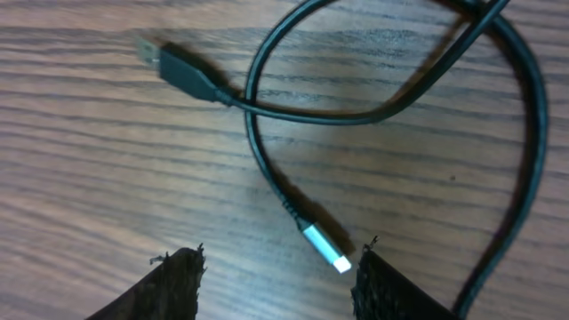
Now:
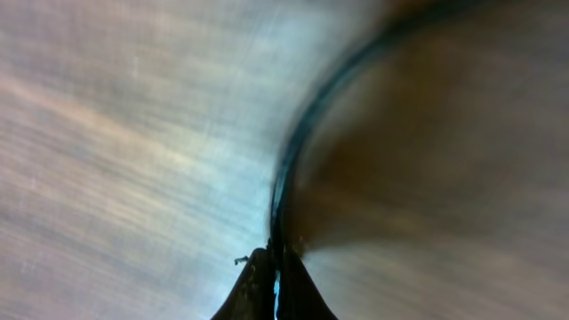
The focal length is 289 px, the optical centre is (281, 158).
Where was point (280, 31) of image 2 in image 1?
[229, 189]
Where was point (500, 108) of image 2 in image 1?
[338, 217]
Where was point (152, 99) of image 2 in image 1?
[163, 225]
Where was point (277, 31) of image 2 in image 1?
[227, 189]
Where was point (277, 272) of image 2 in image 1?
on the gripper
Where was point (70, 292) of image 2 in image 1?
out of view
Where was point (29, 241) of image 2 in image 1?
out of view
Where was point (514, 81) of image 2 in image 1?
[339, 205]
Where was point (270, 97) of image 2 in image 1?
[227, 220]
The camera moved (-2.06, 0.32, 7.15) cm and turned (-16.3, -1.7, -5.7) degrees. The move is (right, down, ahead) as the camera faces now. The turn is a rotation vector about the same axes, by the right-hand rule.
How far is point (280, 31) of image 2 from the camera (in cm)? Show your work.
In image 1: (229, 189)
Lens distortion: small
Corrected for the turn = (229, 189) rotated by (16.3, 1.7, 5.7) degrees = (239, 101)
Disparity in y = 101 - 31 = 70 px
Pixels from centre = 101 - 158 = -57 px
Depth = (focal length * move down - pixels from centre * move ahead) / disparity = (289 * 0.32 - (-57) * 7.15) / 70 = (92.48 - (-407.55)) / 70 = 500.03 / 70 = 7.1 cm
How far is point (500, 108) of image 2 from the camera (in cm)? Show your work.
In image 1: (338, 217)
Lens distortion: small
Corrected for the turn = (338, 217) rotated by (16.3, 1.7, 5.7) degrees = (344, 140)
Disparity in x = 344 - 500 = -156 px
Pixels from centre = 344 - 281 = 63 px
Depth = (focal length * move right - pixels from centre * move ahead) / disparity = (289 * (-2.06) - 63 * 7.15) / (-156) = (-595.34 - 450.45) / (-156) = -1045.79 / (-156) = 6.7 cm
